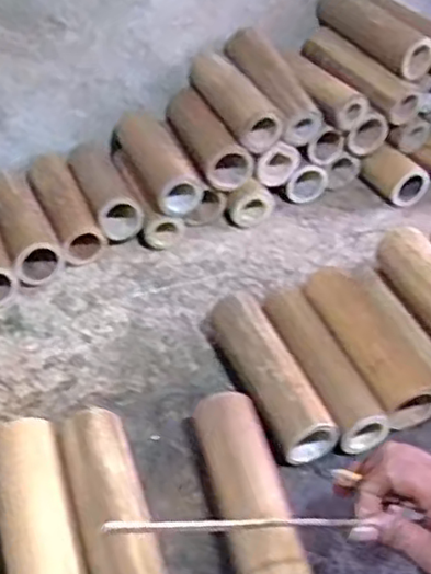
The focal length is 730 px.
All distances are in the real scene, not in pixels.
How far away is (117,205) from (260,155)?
185 millimetres

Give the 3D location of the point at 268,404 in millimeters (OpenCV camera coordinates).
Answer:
(47, 106, 657)

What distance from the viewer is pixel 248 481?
1.955ft

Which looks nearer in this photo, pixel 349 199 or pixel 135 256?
pixel 135 256

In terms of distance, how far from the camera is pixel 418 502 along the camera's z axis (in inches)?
18.64

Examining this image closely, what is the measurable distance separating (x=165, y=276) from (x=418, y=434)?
33.2 centimetres

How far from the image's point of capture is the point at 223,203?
92.0 cm

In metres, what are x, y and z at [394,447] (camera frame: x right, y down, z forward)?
(0.123, 0.111, 0.502)

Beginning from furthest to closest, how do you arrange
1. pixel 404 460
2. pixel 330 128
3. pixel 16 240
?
1. pixel 330 128
2. pixel 16 240
3. pixel 404 460

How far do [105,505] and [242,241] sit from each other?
0.422 meters

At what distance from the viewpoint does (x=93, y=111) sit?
95.7 centimetres

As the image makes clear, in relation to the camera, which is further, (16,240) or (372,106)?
(372,106)

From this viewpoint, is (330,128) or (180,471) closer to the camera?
(180,471)

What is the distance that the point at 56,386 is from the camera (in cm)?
72.4

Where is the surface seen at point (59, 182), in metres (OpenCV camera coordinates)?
(-0.191, -0.129, 0.907)

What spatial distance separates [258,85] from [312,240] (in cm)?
20.1

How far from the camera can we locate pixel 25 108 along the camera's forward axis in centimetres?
91.9

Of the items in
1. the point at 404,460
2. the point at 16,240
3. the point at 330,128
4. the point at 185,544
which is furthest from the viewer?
the point at 330,128

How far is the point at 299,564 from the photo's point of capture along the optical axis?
21.02 inches

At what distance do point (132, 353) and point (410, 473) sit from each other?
1.168 feet

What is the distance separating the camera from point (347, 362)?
2.237 feet

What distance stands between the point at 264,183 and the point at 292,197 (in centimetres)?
6.4

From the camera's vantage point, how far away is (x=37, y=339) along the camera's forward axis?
2.541 feet
